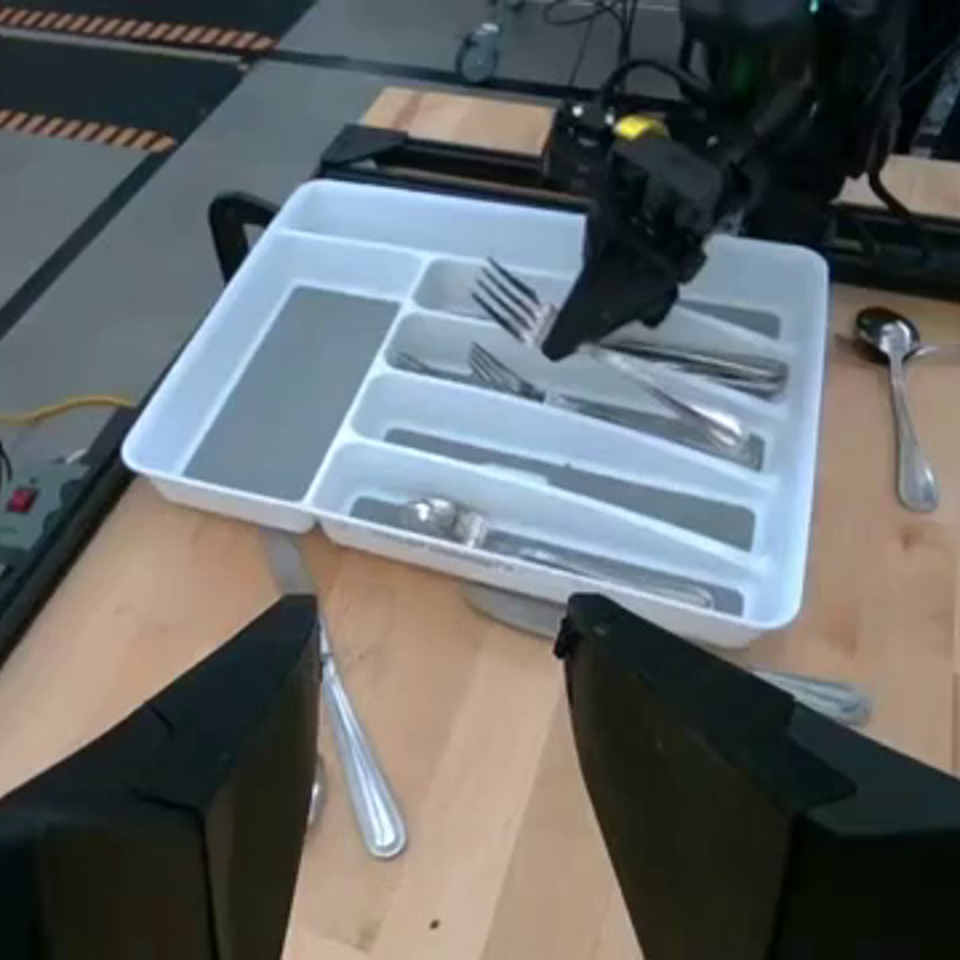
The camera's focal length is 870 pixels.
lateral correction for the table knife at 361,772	left
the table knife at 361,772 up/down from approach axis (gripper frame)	down by 228 millimetres
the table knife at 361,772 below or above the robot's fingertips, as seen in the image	below
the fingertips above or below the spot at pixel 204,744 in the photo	above
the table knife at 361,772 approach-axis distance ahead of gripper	264 millimetres
